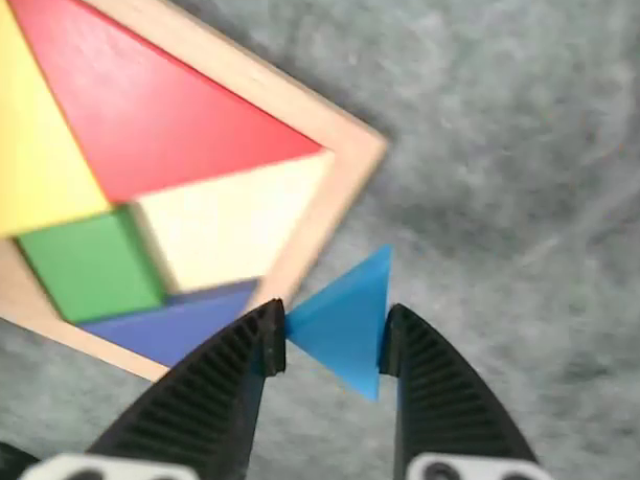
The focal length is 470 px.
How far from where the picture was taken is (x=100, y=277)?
15.6cm

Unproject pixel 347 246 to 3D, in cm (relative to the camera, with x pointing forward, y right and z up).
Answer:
(15.7, 0.9, -0.2)

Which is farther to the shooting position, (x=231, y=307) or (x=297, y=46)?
(x=231, y=307)

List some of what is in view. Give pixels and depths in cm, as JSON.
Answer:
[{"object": "square wooden tray", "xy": [357, 161], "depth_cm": 13.5}, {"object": "red triangle", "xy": [152, 109], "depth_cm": 13.2}, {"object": "yellow triangle", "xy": [30, 150], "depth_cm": 13.8}, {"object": "pale cream triangle", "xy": [235, 228], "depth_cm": 15.3}, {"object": "green square", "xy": [89, 265], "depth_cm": 15.4}]

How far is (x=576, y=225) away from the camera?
0.497 ft

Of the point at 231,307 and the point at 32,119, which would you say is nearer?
the point at 32,119

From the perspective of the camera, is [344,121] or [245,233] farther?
[245,233]

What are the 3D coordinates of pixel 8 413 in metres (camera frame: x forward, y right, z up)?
(0.195, -0.128, -0.072)

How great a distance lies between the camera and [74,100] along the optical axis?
0.13m

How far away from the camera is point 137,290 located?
6.18 inches

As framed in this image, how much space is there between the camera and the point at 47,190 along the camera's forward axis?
14.3 cm

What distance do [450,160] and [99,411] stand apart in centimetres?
16.9

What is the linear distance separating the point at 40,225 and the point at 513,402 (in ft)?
0.60

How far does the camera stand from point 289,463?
0.674 feet

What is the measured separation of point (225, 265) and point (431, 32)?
95mm

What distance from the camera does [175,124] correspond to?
13.3 centimetres

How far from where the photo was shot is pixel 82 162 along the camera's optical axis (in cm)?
13.9

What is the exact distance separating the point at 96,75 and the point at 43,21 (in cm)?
1.7
